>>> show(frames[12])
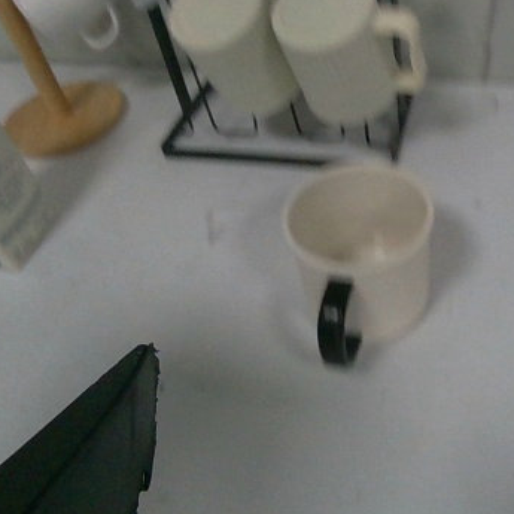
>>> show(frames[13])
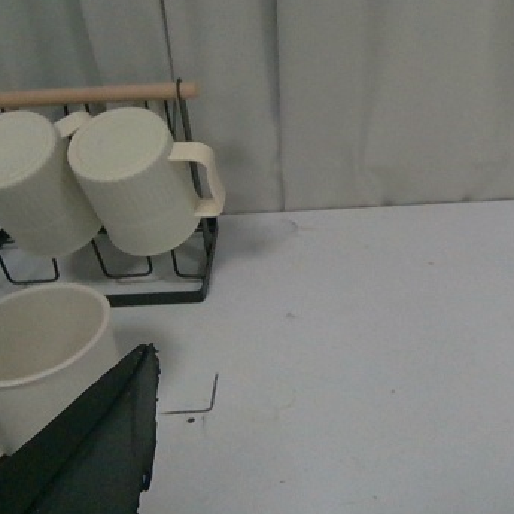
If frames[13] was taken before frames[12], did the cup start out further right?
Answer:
No
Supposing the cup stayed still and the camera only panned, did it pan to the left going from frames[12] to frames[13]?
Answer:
No
